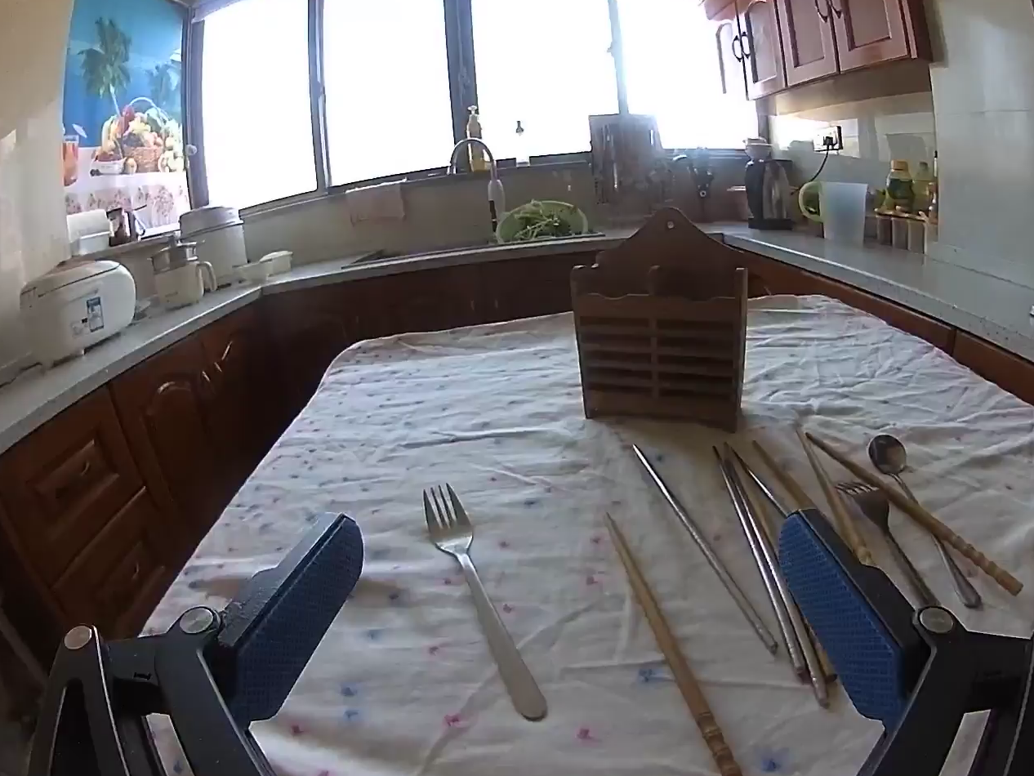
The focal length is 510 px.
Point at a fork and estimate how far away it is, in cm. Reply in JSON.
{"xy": [443, 512], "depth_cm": 33.0}
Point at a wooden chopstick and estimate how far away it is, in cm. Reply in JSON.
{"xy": [688, 685], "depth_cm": 19.3}
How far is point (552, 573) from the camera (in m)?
0.277
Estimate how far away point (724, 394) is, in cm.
41.2
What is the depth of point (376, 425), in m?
0.479
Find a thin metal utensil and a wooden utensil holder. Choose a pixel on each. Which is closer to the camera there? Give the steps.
Thin metal utensil: at (734, 590), depth ≈ 24.7 cm
Wooden utensil holder: at (661, 302), depth ≈ 40.5 cm
Compare the depths: 24.7 < 40.5
Closer to the camera: thin metal utensil
